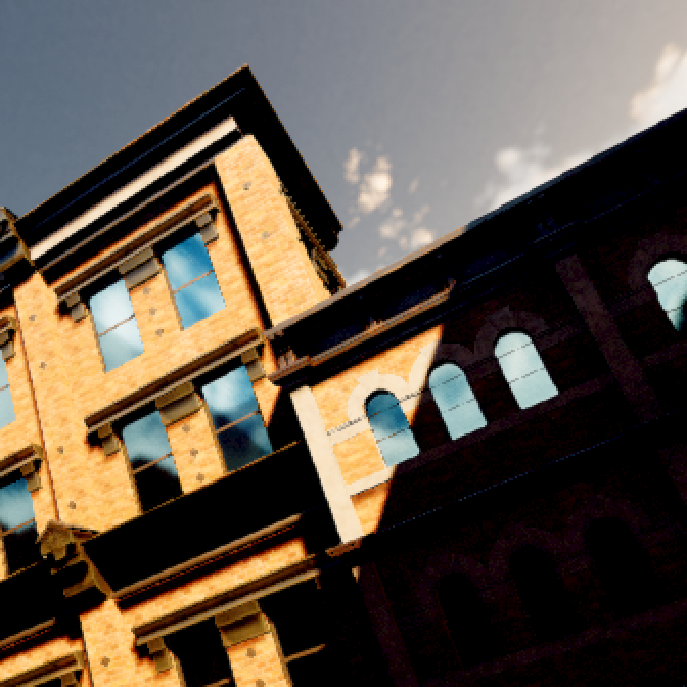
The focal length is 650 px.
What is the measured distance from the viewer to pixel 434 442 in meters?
9.12

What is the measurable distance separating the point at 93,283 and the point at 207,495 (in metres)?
5.42

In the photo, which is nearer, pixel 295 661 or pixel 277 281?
pixel 295 661

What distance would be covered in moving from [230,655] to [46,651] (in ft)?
12.3

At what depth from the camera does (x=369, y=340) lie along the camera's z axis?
9.84m

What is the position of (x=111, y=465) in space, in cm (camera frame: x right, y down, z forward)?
(-426, 219, 1147)

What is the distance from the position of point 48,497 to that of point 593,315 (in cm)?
962

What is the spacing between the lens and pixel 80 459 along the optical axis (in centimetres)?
1151

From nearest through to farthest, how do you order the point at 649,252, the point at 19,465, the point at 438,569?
the point at 438,569 → the point at 649,252 → the point at 19,465

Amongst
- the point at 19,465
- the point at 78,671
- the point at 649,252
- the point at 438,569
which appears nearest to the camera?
the point at 438,569

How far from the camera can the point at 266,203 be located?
12086 mm

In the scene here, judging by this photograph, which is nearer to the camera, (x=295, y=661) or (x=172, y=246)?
(x=295, y=661)

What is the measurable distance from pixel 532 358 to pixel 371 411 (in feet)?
7.60

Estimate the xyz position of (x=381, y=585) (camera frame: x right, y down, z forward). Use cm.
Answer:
(52, 325, 850)

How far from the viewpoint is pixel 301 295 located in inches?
440

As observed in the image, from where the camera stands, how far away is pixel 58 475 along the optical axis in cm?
1146

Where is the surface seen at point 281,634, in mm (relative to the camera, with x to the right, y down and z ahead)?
(-946, 4487, 9505)

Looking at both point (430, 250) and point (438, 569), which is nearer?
point (438, 569)

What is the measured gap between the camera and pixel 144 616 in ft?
33.4

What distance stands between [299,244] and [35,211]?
18.6 feet

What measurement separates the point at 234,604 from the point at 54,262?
8.07 metres

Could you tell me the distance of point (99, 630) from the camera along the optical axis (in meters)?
10.1

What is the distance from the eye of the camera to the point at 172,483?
1106 centimetres
